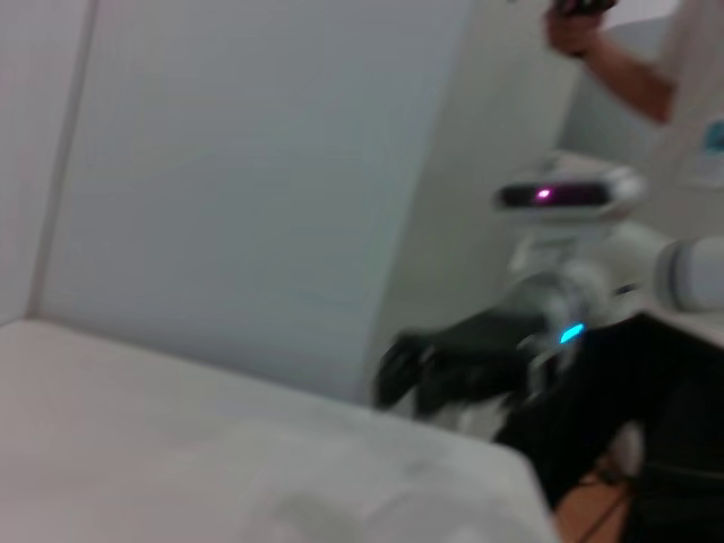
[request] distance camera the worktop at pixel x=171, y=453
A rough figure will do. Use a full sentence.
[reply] The camera sees the worktop at pixel x=171, y=453 at a depth of 22in.
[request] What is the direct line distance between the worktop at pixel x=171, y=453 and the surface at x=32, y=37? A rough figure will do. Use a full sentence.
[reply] The Euclidean distance from the worktop at pixel x=171, y=453 to the surface at x=32, y=37 measures 16in.
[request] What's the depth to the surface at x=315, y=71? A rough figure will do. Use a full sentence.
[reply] As far as I can tell, the surface at x=315, y=71 is 30in from the camera.
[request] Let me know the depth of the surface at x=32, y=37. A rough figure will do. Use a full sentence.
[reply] The camera is separated from the surface at x=32, y=37 by 25in.
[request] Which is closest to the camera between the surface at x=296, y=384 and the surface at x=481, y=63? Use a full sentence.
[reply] Of the surface at x=296, y=384 and the surface at x=481, y=63, nearest the camera position is the surface at x=296, y=384.
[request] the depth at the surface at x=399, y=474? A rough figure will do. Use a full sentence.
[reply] The camera depth at the surface at x=399, y=474 is 25in.
